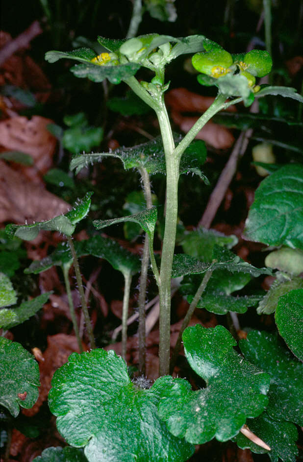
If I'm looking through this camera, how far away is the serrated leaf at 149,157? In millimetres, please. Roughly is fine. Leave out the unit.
189
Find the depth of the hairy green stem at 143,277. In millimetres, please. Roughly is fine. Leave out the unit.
198
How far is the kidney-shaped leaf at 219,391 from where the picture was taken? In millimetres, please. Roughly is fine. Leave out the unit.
154
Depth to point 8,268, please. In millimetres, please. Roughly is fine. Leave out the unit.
254
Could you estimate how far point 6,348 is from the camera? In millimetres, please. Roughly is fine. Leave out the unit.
172
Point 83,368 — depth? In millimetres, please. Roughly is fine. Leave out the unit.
164
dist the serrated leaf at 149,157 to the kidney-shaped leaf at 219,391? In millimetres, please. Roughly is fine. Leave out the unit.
82
